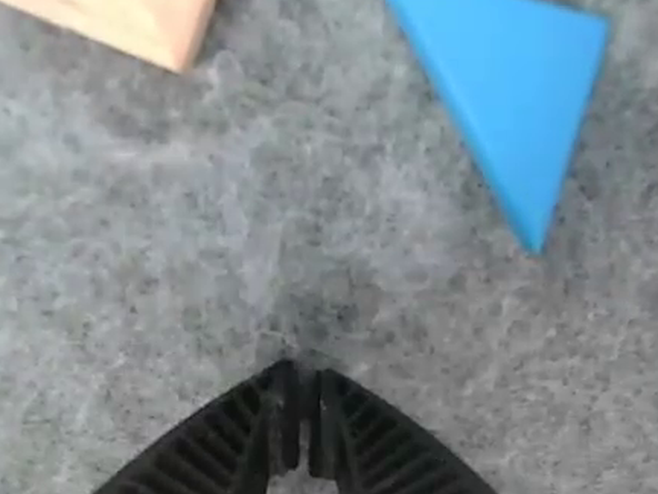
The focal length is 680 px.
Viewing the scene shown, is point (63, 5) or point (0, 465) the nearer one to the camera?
point (63, 5)

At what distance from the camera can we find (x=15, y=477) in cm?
12.0

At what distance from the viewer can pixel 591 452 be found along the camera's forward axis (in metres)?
0.123

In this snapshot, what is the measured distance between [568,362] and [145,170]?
78 mm

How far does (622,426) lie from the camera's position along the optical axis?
12.2cm

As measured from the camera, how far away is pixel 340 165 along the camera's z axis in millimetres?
109

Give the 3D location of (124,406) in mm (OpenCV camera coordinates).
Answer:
(-35, 27, 118)

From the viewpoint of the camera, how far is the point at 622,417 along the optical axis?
121 millimetres

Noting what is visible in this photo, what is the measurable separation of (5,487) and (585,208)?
11.0 cm

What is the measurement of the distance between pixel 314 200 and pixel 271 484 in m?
0.050

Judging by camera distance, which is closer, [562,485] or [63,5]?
[63,5]

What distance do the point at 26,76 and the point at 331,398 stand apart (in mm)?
67

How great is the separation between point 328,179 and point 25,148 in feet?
0.151

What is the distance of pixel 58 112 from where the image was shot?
106mm

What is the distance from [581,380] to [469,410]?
2.0 centimetres

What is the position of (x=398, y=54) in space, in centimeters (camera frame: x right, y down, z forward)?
(1.1, -2.9, 10.5)

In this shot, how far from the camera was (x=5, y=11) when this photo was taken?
0.102 meters

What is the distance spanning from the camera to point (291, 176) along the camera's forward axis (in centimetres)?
10.9

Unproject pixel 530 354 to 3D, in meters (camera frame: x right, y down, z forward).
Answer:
(0.035, 0.019, 0.117)

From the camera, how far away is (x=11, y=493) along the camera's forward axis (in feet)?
0.396
